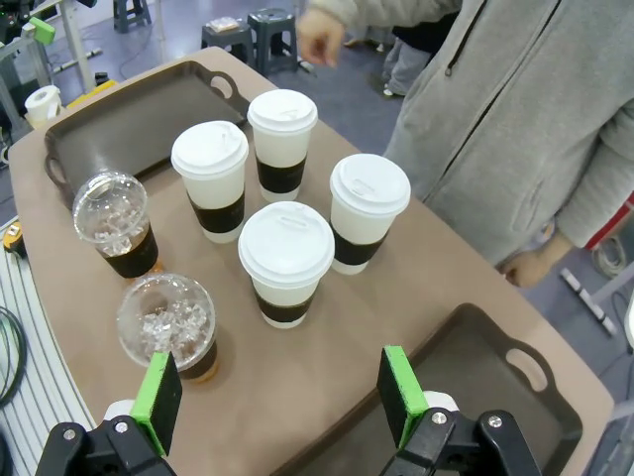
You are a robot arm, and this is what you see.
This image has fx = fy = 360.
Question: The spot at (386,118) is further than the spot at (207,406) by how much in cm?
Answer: 180.6 centimeters.

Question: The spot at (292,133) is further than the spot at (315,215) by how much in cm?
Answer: 8.5 centimeters.

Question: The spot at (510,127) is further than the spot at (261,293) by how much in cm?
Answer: 10.1 centimeters.

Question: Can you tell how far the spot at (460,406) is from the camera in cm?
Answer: 41.2 centimeters.

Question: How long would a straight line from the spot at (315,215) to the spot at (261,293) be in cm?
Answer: 9.7 centimeters.

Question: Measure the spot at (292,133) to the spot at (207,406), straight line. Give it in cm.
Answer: 34.5 centimeters.

